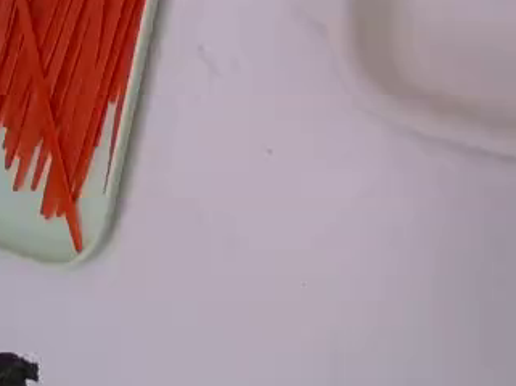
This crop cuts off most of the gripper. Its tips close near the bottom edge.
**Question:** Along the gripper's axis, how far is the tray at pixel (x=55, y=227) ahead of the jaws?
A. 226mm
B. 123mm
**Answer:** A

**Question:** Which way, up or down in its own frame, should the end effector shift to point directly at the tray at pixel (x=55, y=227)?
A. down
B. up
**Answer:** A

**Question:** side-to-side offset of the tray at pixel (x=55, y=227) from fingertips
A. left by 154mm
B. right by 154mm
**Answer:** A

